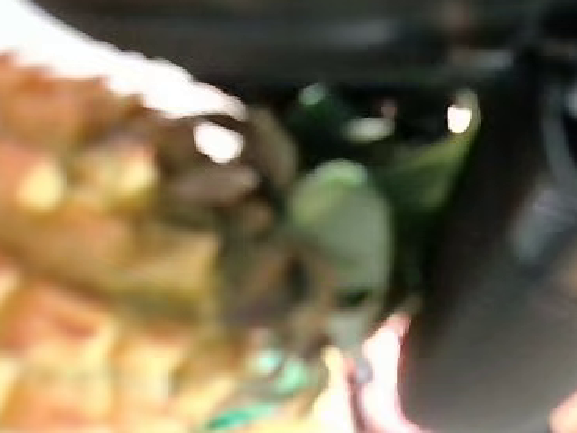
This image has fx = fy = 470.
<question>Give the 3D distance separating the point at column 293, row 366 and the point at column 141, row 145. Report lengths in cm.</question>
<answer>5.2 centimetres</answer>
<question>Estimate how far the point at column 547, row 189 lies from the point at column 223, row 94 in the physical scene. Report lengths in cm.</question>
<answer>6.6 centimetres</answer>
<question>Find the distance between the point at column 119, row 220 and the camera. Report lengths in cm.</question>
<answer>9.4 centimetres</answer>
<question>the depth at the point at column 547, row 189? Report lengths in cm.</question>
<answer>4.5 centimetres</answer>
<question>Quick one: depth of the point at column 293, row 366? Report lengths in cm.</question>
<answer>9.8 centimetres</answer>
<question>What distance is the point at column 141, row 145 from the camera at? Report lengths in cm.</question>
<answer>9.7 centimetres</answer>
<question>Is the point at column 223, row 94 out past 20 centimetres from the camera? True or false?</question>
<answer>false</answer>
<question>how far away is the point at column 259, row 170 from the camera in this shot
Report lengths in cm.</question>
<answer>9.7 centimetres</answer>
